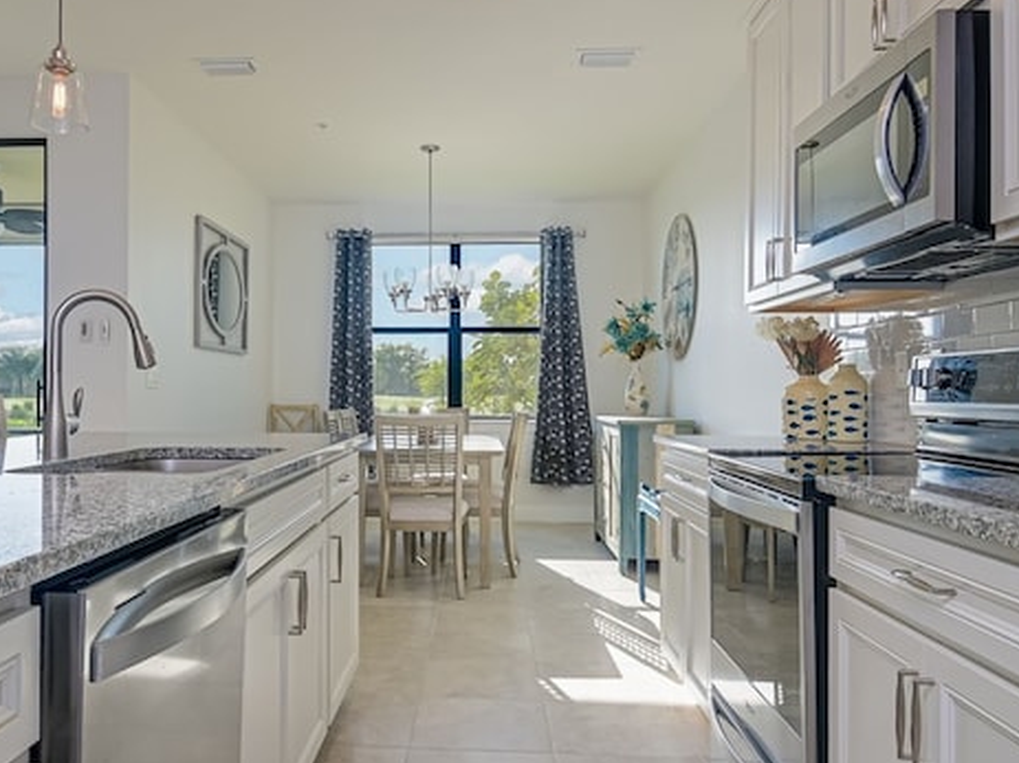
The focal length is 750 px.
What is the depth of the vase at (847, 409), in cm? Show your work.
Endpoints: (847, 363), (847, 445)
Real size: about 26.0 cm
Size in pixels = 445 - 363 = 82 px
Depth = focal length * real size / size in pixels = 750 * 26.0 / 82 = 237.8 cm
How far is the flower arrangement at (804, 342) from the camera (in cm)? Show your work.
Endpoints: (763, 337), (836, 337)
Real size: about 25.1 cm
Size in pixels = 836 - 763 = 73 px
Depth = focal length * real size / size in pixels = 750 * 25.1 / 73 = 257.9 cm
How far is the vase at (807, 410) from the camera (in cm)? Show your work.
Endpoints: (805, 375), (803, 445)
Real size: about 23.1 cm
Size in pixels = sqrt((805 - 803)^2 + (445 - 375)^2) = 70 px
Depth = focal length * real size / size in pixels = 750 * 23.1 / 70 = 247.5 cm
